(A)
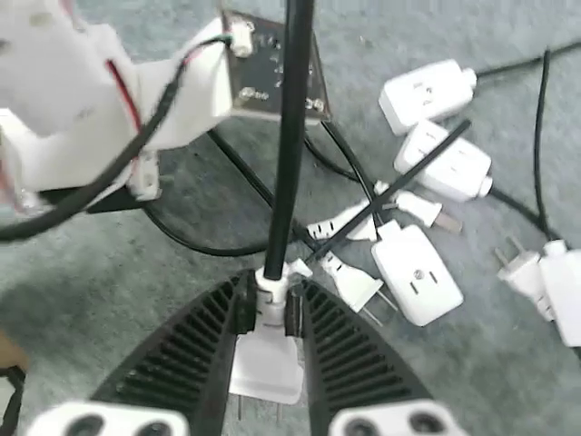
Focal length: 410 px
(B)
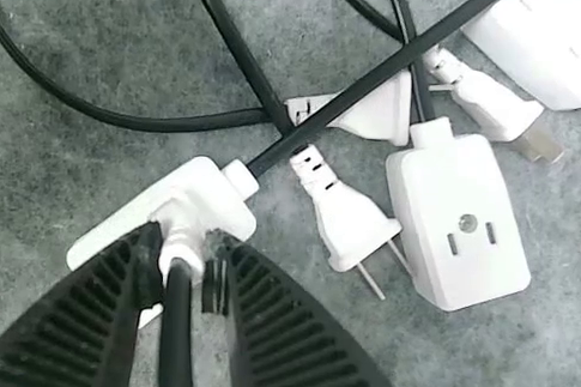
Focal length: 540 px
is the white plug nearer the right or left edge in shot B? left
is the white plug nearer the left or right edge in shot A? right
